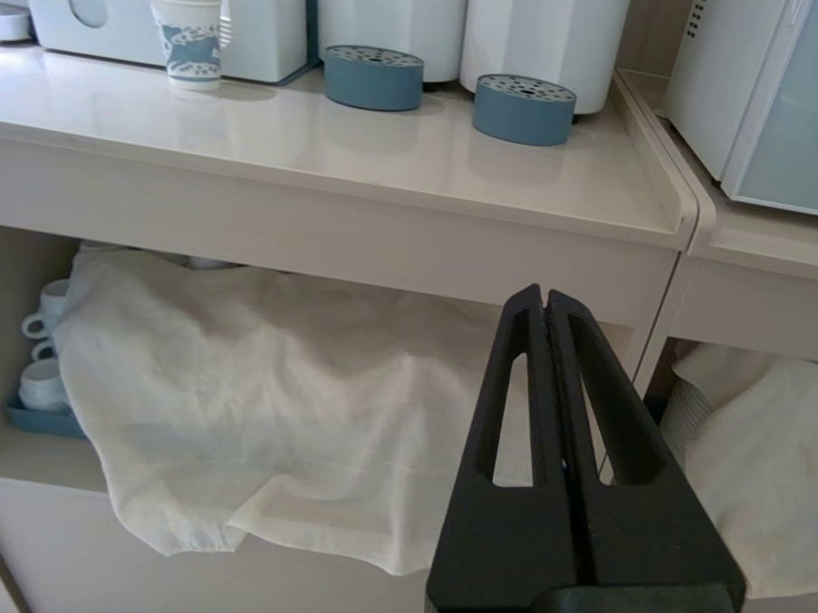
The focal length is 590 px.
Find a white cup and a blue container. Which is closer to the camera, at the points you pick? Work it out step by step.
White cup: pixel (43, 397), depth ≈ 81.8 cm
Blue container: pixel (373, 75), depth ≈ 67.3 cm
Depths: 67.3 < 81.8
Closer to the camera: blue container
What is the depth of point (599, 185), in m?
0.59
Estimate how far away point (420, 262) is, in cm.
54.9
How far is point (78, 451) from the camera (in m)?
0.82
